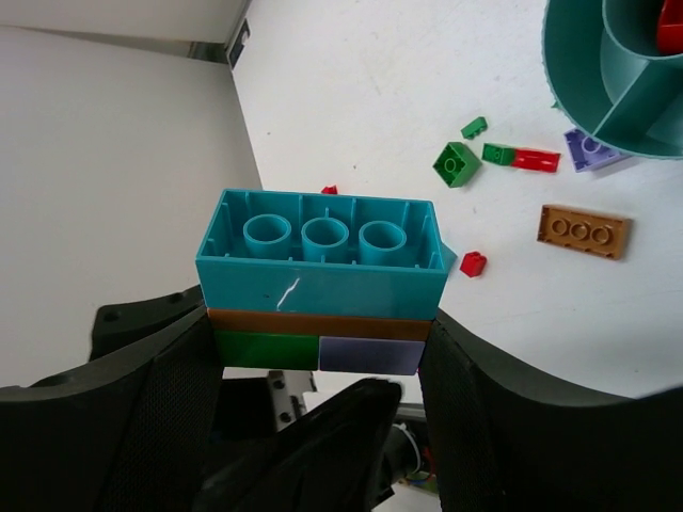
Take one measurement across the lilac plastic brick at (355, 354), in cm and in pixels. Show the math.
Real span ≈ 3.1 cm
Opposite edges: (320, 353), (420, 358)
Span in pixels = sqrt((420 - 320)^2 + (358 - 353)^2) = 100 px
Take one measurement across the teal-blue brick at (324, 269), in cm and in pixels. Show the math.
Real span ≈ 3.6 cm
Opposite edges: (322, 314), (329, 195)
Span in pixels = sqrt((329 - 322)^2 + (314 - 195)^2) = 119 px
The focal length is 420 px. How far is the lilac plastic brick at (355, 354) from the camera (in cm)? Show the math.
Distance = focal length * real span / span in pixels = 420 * 3.1 / 100 = 13.0 cm
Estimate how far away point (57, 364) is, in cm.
63.3
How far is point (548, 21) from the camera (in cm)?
23.9
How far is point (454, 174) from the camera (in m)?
0.41
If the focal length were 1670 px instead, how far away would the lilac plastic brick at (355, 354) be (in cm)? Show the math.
Distance = focal length * real span / span in pixels = 1670 * 3.1 / 100 = 51.8 cm
